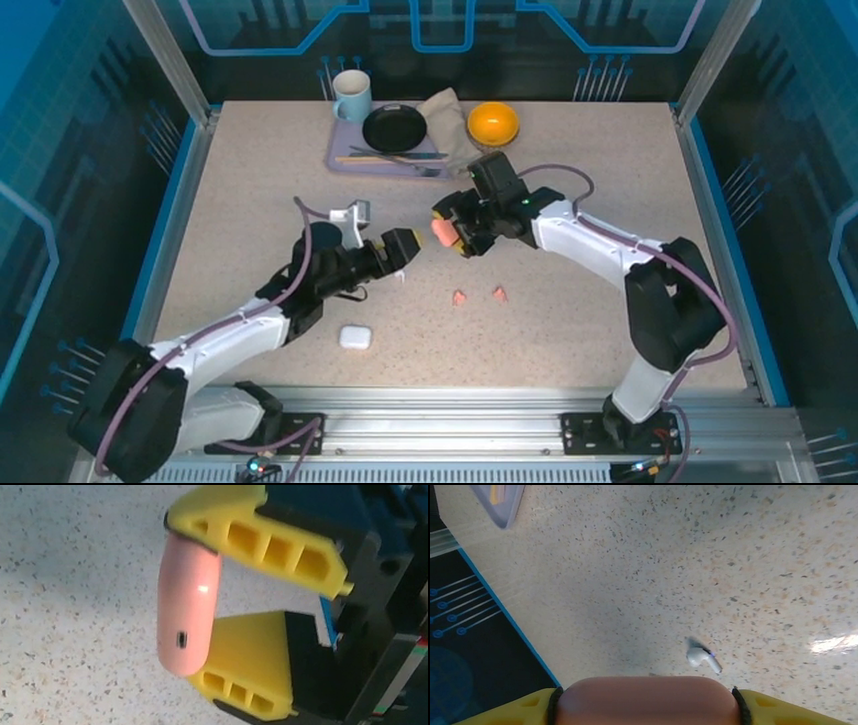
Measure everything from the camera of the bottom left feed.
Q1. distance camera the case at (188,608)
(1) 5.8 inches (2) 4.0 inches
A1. (1)

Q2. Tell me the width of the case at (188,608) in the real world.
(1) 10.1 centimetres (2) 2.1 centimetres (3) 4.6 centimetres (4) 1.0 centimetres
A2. (2)

